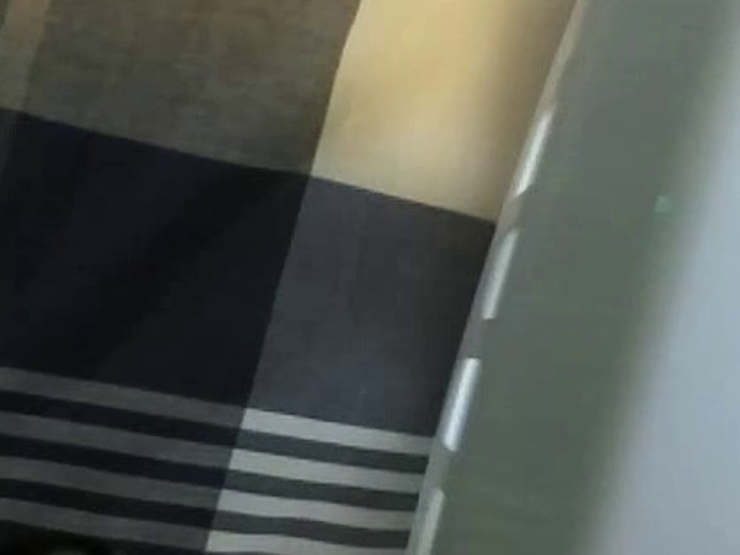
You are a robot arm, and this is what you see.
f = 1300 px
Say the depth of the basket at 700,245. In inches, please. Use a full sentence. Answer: The distance between the lens and the basket at 700,245 is 4.4 in.
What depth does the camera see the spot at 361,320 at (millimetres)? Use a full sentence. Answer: The distance between the lens and the spot at 361,320 is 340 mm.
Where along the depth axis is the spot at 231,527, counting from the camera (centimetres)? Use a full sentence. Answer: The spot at 231,527 lies at roughly 33.1 cm from the camera.
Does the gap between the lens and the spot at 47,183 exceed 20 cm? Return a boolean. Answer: true
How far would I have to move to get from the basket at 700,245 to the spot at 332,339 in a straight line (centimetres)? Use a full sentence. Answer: The real-world distance between the basket at 700,245 and the spot at 332,339 is approximately 23.0 cm.
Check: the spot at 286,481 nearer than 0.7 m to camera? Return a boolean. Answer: true
